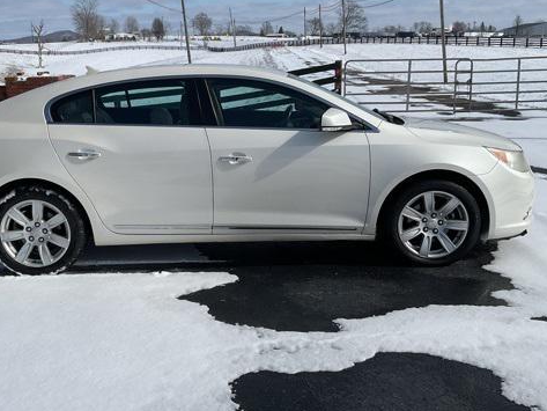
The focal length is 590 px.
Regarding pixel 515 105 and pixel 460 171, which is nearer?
pixel 460 171

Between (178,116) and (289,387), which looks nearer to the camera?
(289,387)

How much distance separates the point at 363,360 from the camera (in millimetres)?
3121

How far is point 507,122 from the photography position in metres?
12.8

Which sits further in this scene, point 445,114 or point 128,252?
point 445,114

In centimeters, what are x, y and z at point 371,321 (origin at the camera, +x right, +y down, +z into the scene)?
(58, 69, 359)

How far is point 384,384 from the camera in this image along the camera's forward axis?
290 centimetres

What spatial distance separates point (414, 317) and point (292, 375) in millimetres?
1024

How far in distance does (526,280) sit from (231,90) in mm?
2464

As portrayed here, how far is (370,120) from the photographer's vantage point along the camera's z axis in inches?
172

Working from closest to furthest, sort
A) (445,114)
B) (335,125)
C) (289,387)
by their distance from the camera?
(289,387) < (335,125) < (445,114)

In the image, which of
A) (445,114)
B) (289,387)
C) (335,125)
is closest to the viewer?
(289,387)

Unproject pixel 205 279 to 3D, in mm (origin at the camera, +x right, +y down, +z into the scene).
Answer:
(-486, 525, 4209)

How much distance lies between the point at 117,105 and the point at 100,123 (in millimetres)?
203

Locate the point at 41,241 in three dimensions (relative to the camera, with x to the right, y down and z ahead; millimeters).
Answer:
(-1676, 259, 4194)

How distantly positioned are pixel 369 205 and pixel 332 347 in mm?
1399

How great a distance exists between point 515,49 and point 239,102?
6029 centimetres

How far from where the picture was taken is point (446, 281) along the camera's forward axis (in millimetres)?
4243

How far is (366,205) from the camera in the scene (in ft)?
14.3

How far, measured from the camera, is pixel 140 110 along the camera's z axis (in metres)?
4.35

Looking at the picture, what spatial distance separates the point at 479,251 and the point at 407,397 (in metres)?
2.37

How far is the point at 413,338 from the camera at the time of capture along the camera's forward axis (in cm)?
336

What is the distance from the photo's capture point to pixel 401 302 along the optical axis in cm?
387
